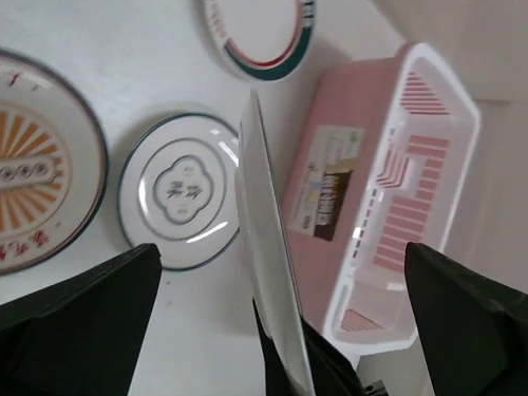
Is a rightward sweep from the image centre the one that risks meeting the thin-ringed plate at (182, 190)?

no

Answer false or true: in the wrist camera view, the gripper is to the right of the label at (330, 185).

false

